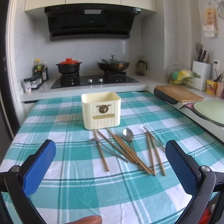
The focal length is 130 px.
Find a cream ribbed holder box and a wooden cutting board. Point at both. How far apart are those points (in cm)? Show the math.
Cream ribbed holder box: at (101, 110), depth ≈ 52.6 cm
Wooden cutting board: at (178, 92), depth ≈ 79.5 cm
Gap in the image plane ≈ 51.5 cm
Depth gap = 79.5 − 52.6 = 26.9 cm
Total distance = √(gap in the image plane² + depth gap²) = √(51.5² + 26.9²) = 58.1 cm
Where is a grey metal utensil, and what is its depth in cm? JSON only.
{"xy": [111, 150], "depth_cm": 41.9}
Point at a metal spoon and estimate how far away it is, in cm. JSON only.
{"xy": [128, 134], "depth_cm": 48.8}
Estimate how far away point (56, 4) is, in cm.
78.9
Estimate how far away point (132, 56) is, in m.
1.52
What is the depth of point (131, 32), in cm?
140.0
